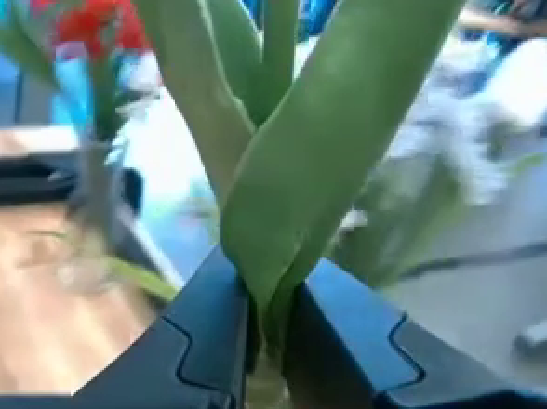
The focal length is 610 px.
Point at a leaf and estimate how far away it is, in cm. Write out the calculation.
Location: (317, 147)
Opposite edges: (322, 36), (416, 90)
Span in the image = √((416 − 322)² + (90 − 36)²) = 108 px
Actual span ≈ 1.4 cm
Depth = focal length × actual span ÷ span in the image = 610 × 1.4 ÷ 108 = 7.9 cm
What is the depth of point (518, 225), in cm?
282.7
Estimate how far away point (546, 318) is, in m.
2.176
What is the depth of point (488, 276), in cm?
236.6
